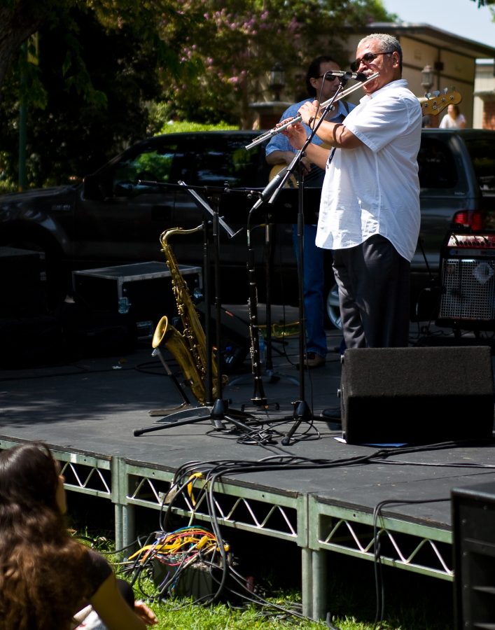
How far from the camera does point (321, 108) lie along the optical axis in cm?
758

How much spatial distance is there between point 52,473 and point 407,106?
4.07 meters

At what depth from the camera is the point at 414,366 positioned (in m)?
7.21

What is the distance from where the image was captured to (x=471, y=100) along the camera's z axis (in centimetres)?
5724

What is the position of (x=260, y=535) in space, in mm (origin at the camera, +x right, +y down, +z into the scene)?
(60, 996, 7745)

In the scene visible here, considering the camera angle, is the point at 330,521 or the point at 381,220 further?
the point at 381,220

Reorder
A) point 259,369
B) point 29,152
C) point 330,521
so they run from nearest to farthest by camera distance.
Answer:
point 330,521
point 259,369
point 29,152

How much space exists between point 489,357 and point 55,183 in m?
20.6

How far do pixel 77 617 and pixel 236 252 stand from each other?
10.7 m

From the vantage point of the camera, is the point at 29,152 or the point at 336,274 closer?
the point at 336,274

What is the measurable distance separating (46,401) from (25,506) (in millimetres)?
5519

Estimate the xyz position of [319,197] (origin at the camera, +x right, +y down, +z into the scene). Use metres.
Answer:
(0.38, -0.61, 8.95)

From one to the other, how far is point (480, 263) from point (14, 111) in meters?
16.5

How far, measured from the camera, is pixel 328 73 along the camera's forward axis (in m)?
7.53

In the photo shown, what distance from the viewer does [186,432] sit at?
805 centimetres

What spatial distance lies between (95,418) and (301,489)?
270 cm

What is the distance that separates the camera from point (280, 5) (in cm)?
3982

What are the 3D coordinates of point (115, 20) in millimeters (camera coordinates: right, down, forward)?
(-1510, -3360, 19603)

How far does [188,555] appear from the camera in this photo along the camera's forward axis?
6.59 m

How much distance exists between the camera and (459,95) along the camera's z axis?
971 cm

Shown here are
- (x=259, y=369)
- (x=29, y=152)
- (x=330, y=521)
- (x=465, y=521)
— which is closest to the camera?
(x=465, y=521)

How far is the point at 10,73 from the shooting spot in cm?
1813

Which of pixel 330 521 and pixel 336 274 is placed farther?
pixel 336 274
